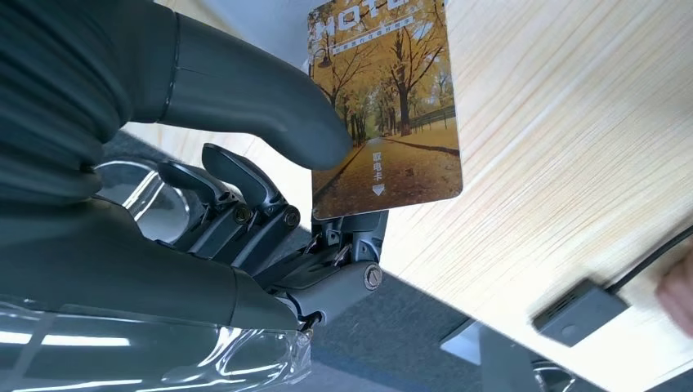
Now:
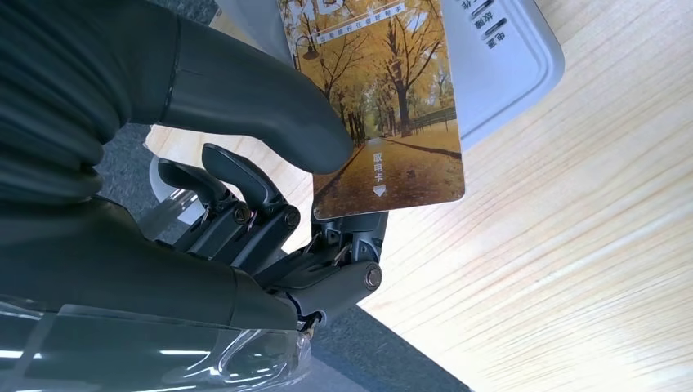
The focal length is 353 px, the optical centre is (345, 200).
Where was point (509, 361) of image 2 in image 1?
[455, 269]
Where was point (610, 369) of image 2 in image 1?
[528, 255]
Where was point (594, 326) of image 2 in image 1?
[510, 220]
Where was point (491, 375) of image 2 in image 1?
[444, 286]
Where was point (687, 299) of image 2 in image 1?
[564, 181]
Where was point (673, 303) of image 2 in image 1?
[557, 187]
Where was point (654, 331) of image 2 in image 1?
[550, 214]
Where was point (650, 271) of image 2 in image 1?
[537, 164]
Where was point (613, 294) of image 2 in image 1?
[517, 190]
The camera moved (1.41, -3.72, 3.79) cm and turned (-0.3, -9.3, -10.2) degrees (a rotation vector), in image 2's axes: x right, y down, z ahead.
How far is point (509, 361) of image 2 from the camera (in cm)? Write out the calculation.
Match in image 1: (455, 269)
Lens distortion: small
With the camera's turn undone = (455, 269) rotated by (0.3, 9.3, 10.2) degrees = (506, 296)
Shift in y = 296 - 361 = -65 px
Pixels from centre = 296 - 200 = 96 px
Depth = (focal length × move down - pixels from centre × move ahead) / shift = (353 × (-3.72) - 96 × 3.79) / (-65) = (-1313.16 - 363.84) / (-65) = -1677 / (-65) = 25.8 cm
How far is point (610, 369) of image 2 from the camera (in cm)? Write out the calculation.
Match in image 1: (528, 255)
Lens distortion: small
With the camera's turn undone = (528, 255) rotated by (0.3, 9.3, 10.2) degrees = (593, 299)
Shift in y = 299 - 369 = -70 px
Pixels from centre = 299 - 200 = 99 px
Depth = (focal length × move down - pixels from centre × move ahead) / shift = (353 × (-3.72) - 99 × 3.79) / (-70) = (-1313.16 - 375.21) / (-70) = -1688.37 / (-70) = 24.1 cm
